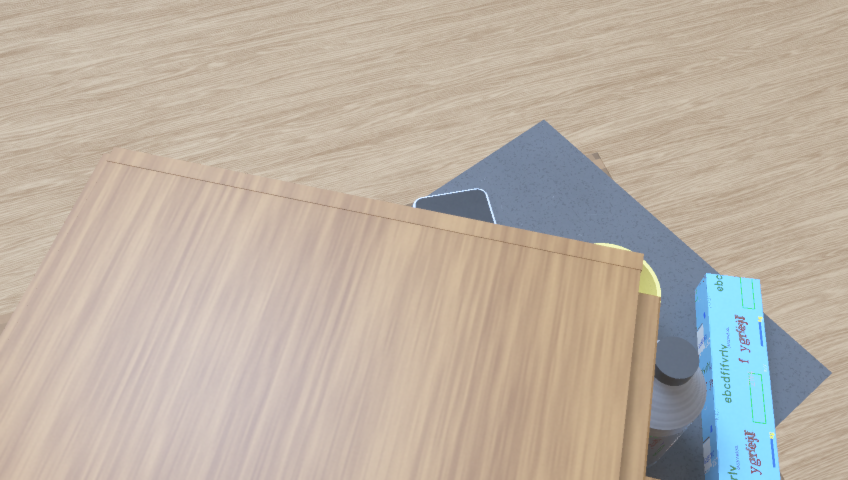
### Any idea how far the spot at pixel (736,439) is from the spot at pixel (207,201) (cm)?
Approx. 45.7 cm

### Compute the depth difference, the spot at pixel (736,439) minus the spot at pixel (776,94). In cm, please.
Approx. -126.2 cm

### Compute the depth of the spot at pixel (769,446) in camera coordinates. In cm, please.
Approx. 61.1 cm

